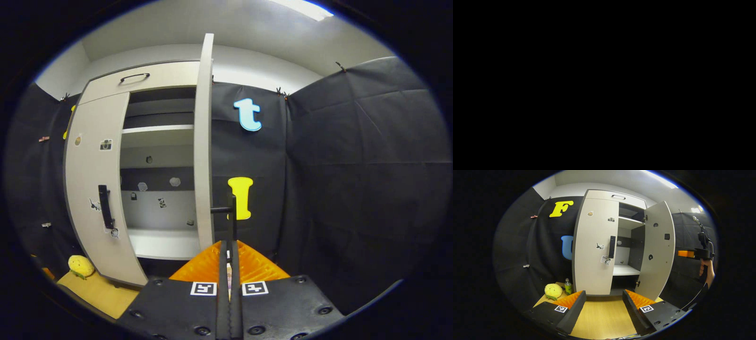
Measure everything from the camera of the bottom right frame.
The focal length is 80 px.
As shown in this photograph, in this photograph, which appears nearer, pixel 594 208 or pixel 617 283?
pixel 594 208

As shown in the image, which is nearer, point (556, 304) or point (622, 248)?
point (556, 304)

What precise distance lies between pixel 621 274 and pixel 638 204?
675mm

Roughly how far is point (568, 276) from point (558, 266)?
0.635 ft

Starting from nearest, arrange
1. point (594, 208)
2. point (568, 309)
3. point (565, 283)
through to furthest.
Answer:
point (568, 309) < point (594, 208) < point (565, 283)

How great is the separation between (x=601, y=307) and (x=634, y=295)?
599 mm

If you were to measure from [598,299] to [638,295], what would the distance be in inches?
26.41

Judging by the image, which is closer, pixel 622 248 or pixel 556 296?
pixel 556 296

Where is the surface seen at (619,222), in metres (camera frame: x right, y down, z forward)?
(0.127, -0.323, 0.565)

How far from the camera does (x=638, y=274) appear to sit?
0.558 m

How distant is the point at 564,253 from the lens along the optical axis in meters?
0.795

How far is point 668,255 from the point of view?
290 millimetres

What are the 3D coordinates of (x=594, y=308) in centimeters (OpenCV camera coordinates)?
(-7.9, 51.0, 50.6)

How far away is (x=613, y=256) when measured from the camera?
1.452 feet

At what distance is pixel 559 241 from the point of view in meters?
0.762

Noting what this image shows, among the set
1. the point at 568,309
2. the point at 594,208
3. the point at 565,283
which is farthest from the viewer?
the point at 565,283

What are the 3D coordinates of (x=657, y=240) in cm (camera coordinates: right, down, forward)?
(33.0, -11.1, 38.2)

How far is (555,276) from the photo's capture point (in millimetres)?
812

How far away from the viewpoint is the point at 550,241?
0.736 m

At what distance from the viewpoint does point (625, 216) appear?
0.690 metres

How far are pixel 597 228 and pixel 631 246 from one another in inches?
18.10

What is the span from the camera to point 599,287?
1.656ft

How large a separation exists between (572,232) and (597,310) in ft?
3.084
